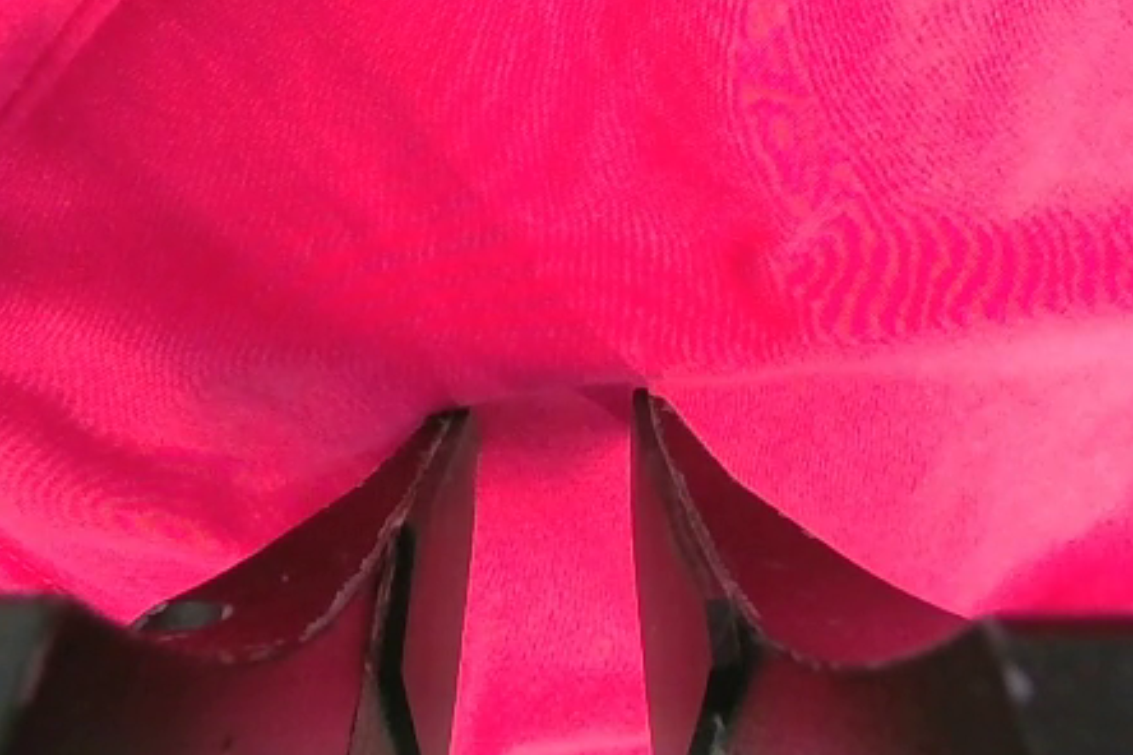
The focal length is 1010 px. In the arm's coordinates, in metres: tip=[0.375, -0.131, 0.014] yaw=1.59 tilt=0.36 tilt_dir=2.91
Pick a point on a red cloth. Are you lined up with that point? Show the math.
Red cloth: pixel (251, 75)
Spot straight below the gripper: (545, 413)
Gap right in the picture ≈ -0.034 m
Gap up in the picture ≈ 0.055 m
Picture right, in the arm's axes = (cos(yaw), sin(yaw)) = (cos(1.59), sin(1.59)) = (-0.019, 1.000)
Picture up, in the arm's axes = (-sin(yaw), cos(yaw)) = (-1.000, -0.019)
Move = gap right × picture right + gap up × picture up = -0.034 × (-0.019, 1.000) + 0.055 × (-1.000, -0.019) = (-0.054, -0.035) m
Target = tip + move = (0.375, -0.131) + (-0.054, -0.035) = (0.321, -0.166) m
Length of the move = √((-0.054)² + (-0.035)²) = 0.064 m
Lined up (within 0.02 m)? 0.064 ≥ 0.02, so no
